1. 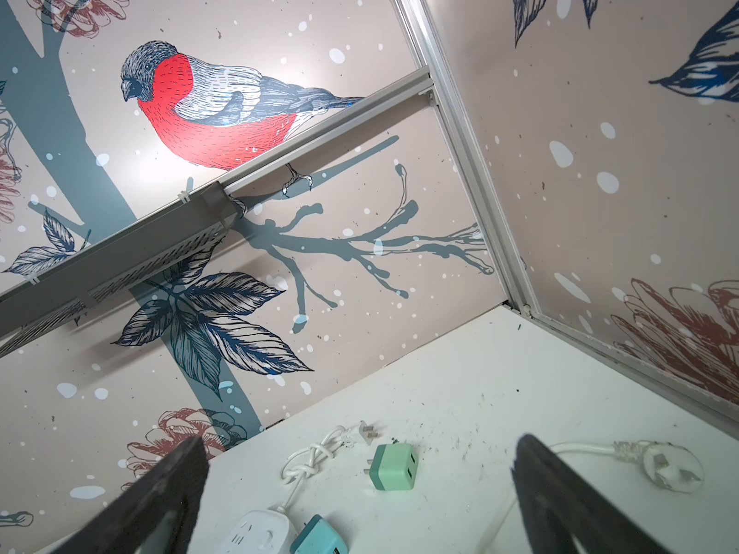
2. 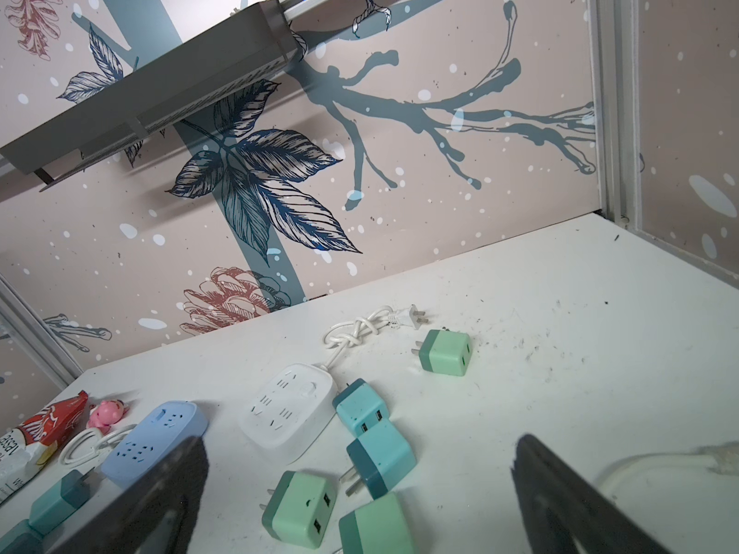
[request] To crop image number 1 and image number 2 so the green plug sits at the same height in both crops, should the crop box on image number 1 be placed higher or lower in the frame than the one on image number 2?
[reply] Lower
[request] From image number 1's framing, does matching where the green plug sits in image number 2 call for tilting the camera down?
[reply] Yes
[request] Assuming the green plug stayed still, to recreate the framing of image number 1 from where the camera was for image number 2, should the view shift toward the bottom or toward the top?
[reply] Toward the top
